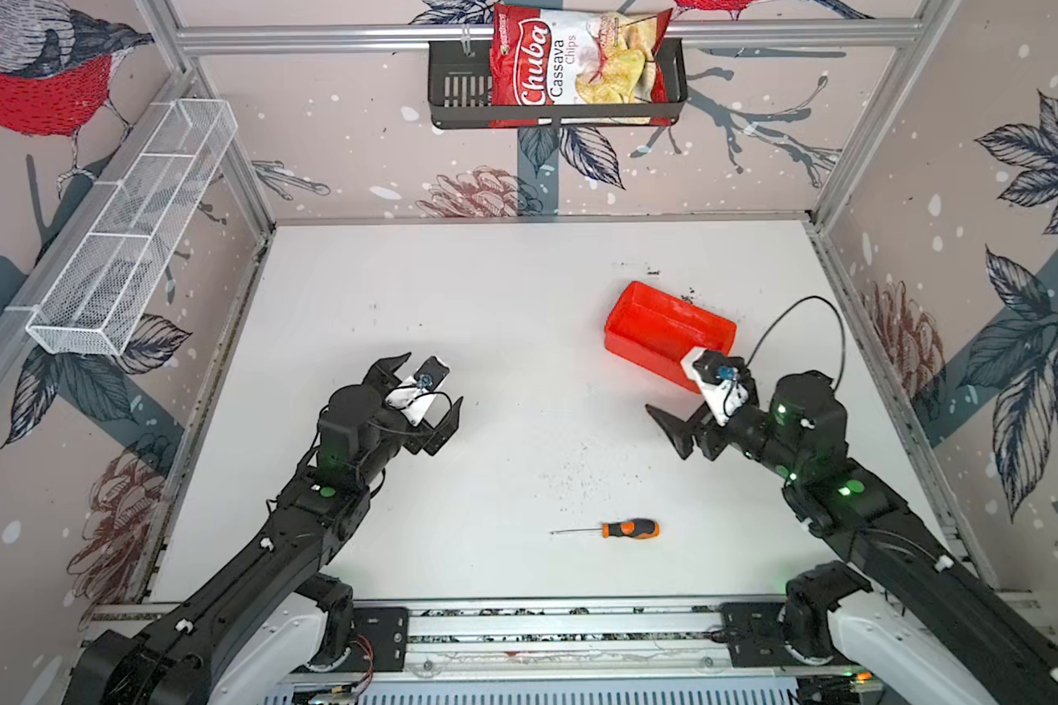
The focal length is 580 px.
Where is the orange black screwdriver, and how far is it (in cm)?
(636, 527), 81.5 cm
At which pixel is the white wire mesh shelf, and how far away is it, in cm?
(92, 301), 71.3 cm
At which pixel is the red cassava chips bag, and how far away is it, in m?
(540, 56), 0.892 m
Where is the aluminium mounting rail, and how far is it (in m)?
(612, 638), 0.757 m
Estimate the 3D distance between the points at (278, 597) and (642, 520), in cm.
50.4
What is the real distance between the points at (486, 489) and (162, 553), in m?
0.467
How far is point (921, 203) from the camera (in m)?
0.969
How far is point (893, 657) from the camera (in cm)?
56.7
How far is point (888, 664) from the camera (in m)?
0.571
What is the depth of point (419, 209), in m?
1.261
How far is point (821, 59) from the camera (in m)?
1.007
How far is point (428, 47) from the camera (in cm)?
91.9
